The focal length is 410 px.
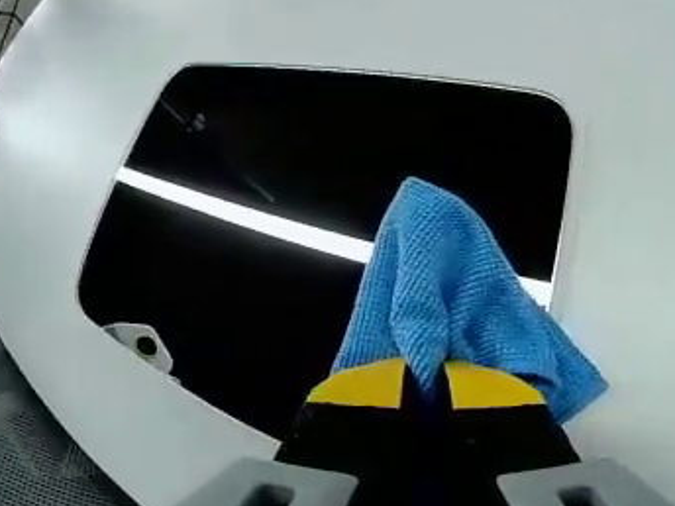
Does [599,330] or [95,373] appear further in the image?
[95,373]

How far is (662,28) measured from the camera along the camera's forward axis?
0.433 ft

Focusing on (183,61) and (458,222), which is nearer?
(458,222)

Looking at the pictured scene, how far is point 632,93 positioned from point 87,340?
30.2 centimetres

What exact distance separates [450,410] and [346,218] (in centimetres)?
9.2

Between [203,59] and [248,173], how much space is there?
0.106 meters

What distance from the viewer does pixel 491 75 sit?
15.8 cm

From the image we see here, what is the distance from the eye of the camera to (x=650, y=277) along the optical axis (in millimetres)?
116

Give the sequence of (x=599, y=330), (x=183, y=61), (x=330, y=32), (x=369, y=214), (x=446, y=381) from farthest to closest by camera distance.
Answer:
(x=183, y=61) > (x=330, y=32) > (x=369, y=214) > (x=599, y=330) > (x=446, y=381)

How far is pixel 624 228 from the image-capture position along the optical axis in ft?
0.404

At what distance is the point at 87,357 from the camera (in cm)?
20.0

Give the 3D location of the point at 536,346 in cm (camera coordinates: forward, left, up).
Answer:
(10.6, -5.5, -2.8)

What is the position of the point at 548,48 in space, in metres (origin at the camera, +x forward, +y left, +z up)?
(0.152, -0.094, 0.091)

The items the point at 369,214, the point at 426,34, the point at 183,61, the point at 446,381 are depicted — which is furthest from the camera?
the point at 183,61

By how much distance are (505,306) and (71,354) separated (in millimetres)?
233

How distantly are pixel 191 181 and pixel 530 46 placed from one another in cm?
17.6

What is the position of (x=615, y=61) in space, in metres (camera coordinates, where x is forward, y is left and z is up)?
(0.138, -0.122, 0.082)

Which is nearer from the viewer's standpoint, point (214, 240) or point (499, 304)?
point (499, 304)

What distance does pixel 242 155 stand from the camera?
18.9 cm

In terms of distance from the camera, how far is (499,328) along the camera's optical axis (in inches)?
4.28

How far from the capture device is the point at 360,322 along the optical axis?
0.395 ft

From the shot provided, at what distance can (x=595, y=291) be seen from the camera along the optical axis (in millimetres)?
122

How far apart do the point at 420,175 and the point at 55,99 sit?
0.357m
